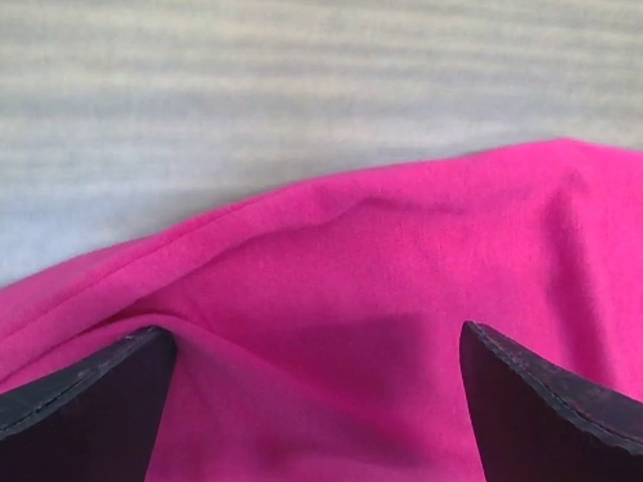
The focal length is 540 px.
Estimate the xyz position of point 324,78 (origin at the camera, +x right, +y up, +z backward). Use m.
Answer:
(0.001, 0.048, -0.162)

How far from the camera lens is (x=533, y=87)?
0.563 ft

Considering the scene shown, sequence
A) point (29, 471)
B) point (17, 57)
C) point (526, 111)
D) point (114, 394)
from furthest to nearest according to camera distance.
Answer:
point (526, 111) > point (17, 57) > point (114, 394) > point (29, 471)

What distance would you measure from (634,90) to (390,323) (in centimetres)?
11.2

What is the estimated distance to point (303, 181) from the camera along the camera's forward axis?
0.157m

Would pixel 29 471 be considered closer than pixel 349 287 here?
Yes

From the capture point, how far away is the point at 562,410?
3.27 inches

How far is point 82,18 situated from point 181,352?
0.096 metres

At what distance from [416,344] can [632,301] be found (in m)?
0.074

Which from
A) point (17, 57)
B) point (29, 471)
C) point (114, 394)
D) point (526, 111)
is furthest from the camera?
point (526, 111)

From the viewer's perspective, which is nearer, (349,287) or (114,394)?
(114,394)

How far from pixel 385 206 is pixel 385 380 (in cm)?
5.2

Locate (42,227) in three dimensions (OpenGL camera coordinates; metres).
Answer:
(-0.077, 0.004, -0.150)

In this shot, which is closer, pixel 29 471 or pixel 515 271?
pixel 29 471

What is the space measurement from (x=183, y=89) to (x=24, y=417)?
0.334 feet

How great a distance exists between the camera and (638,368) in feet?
0.556

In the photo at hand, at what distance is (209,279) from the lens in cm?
15.3

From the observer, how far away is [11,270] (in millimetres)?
149

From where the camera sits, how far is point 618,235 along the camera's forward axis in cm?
17.2

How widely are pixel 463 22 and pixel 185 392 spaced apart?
138mm

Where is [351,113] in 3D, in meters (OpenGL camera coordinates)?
(0.009, 0.038, -0.163)

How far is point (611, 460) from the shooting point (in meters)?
0.067

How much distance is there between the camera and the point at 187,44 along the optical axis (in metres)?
0.157
